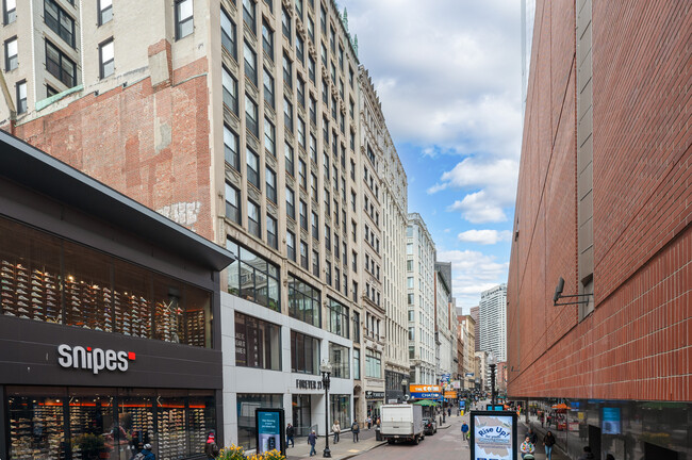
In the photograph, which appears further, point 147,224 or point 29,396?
point 147,224

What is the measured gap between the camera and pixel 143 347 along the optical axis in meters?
21.0

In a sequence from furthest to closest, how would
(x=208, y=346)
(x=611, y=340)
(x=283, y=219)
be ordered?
(x=283, y=219) → (x=208, y=346) → (x=611, y=340)

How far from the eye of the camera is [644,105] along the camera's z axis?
8.78m

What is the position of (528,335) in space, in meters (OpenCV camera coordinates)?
(13.45, 7.80, 41.97)

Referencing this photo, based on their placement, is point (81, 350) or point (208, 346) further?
point (208, 346)

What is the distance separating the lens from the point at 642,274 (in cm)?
913

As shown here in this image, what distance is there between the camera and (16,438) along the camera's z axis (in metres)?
15.3

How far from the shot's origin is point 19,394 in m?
15.6

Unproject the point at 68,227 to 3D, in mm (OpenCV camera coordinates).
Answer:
(-8817, -85, 18109)

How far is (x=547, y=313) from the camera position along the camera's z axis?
26031 millimetres

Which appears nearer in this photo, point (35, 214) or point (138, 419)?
point (35, 214)

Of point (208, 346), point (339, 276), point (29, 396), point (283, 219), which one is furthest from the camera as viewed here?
point (339, 276)

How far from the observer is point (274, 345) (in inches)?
1326

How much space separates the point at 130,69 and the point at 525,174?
91.5 feet

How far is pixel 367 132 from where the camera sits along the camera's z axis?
6481 centimetres

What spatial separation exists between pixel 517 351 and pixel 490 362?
2371 cm

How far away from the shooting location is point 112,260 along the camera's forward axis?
20.2m

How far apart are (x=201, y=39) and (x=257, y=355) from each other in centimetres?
1665

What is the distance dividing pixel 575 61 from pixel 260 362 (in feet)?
72.9

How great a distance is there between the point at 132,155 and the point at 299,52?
1787 centimetres

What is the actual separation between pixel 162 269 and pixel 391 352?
5468cm

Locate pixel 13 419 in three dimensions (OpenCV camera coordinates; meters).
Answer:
(-8.93, 5.07, 15.29)
